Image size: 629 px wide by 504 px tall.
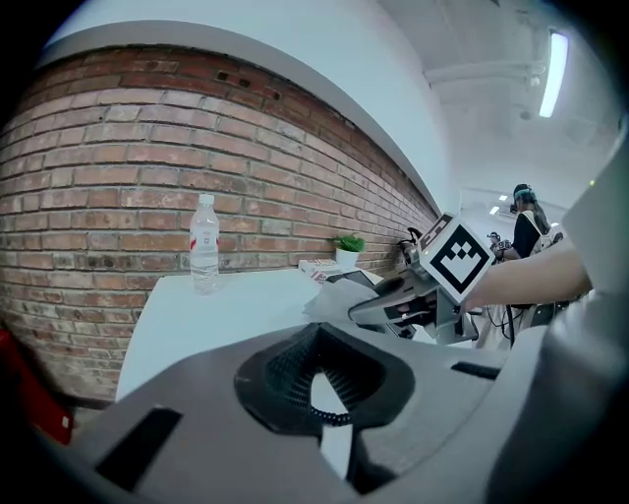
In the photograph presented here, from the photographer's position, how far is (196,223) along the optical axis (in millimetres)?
257

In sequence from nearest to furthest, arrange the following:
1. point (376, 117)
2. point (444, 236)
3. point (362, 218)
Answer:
point (444, 236), point (376, 117), point (362, 218)

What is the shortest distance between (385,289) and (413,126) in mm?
1135

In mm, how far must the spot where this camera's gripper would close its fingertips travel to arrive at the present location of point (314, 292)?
326

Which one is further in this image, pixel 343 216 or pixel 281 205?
pixel 343 216

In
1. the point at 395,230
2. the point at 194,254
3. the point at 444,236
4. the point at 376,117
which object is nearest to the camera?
the point at 444,236

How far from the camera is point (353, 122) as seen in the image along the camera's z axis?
537 mm

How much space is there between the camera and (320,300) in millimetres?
234

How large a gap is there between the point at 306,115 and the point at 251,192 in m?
0.375

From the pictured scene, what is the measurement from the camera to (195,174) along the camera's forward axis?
1.032 ft

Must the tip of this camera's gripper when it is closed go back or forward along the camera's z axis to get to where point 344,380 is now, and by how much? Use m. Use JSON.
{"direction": "back", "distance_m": 0.039}

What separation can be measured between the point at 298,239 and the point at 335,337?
51.0 centimetres

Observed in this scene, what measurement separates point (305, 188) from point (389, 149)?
576 mm

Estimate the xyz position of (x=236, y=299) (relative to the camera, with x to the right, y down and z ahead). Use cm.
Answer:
(-18.9, 11.5, 32.0)

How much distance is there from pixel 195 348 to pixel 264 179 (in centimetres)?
47.1

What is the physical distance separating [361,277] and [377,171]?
0.757 m

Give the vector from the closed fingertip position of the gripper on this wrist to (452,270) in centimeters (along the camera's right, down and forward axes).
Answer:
(12.8, -3.5, 0.6)

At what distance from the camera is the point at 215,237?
291 millimetres

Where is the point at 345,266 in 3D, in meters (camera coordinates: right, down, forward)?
(0.127, 0.065, 0.630)

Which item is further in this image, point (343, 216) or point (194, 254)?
point (343, 216)

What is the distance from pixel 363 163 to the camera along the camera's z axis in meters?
0.701

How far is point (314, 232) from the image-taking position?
621 mm

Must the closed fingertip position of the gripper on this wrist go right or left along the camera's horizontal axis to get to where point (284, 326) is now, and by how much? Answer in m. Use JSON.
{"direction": "left", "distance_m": 0.069}

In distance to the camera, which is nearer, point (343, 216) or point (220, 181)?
point (220, 181)

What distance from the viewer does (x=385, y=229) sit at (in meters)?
1.005

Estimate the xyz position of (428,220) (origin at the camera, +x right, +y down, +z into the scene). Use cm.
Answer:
(154.6, -43.2, 174.9)

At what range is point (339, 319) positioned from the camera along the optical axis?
8.74 inches
